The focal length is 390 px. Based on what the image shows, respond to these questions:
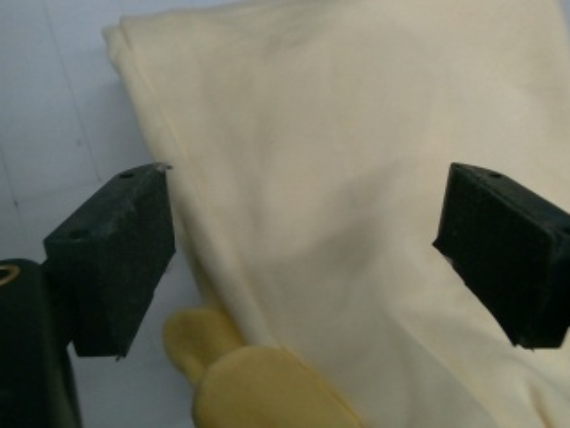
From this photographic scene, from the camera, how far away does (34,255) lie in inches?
5.39

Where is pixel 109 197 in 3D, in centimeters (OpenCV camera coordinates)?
(-4.0, -0.4, 8.8)

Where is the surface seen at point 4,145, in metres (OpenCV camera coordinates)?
(-0.106, -0.026, 0.145)

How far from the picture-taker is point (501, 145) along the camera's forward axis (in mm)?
182

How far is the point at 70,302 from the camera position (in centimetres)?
7.4

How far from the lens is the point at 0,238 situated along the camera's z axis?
136 millimetres

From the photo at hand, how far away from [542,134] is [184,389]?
0.20m

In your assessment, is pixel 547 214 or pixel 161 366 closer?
pixel 547 214

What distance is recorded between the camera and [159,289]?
13.6cm

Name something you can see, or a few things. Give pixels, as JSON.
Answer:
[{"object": "cloth", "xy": [335, 179]}]

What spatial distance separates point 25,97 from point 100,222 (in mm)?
110

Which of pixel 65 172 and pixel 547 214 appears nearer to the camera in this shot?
pixel 547 214

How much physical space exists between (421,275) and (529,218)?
0.09 m

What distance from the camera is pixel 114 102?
0.16 metres

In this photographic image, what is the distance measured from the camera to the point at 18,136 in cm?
14.6

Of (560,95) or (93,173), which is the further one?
(560,95)

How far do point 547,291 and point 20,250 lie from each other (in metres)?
0.16

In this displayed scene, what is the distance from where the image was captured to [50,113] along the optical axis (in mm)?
151
